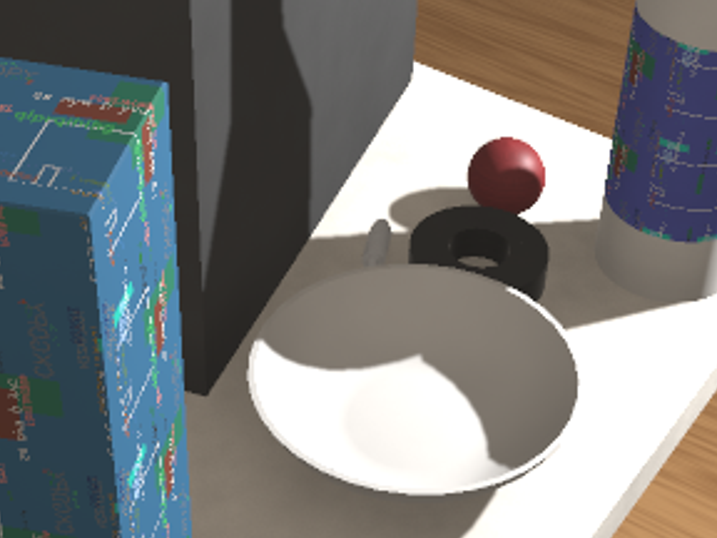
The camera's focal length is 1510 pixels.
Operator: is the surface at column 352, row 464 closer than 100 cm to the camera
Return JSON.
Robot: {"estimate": true}
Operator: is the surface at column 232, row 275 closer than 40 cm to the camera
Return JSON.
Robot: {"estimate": false}
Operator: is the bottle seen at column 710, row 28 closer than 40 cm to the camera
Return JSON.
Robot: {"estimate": false}
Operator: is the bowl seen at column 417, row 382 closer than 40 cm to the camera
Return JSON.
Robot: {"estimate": false}
